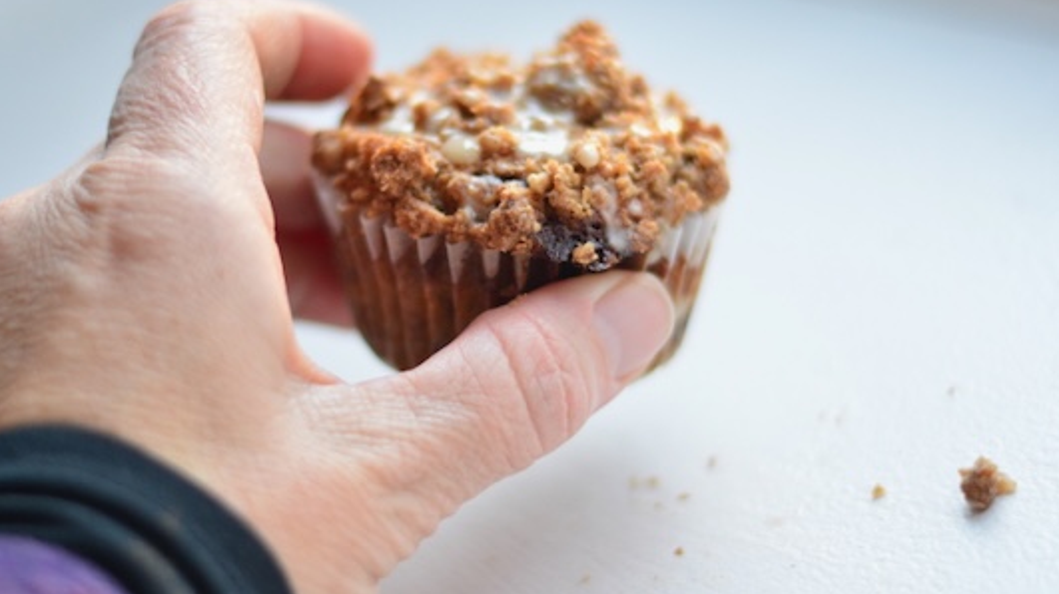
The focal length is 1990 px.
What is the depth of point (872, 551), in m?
0.311
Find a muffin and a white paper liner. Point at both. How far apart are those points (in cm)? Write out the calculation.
Muffin: pixel (513, 186), depth ≈ 30.4 cm
White paper liner: pixel (471, 278), depth ≈ 31.3 cm
Offset across the image ≈ 1.5 cm
Depth offset = 31.3 − 30.4 = 0.9 cm
Total distance = √(offset across the image² + depth offset²) = √(1.5² + 0.9²) = 1.7 cm
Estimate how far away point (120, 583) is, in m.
0.248
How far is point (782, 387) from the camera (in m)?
0.345
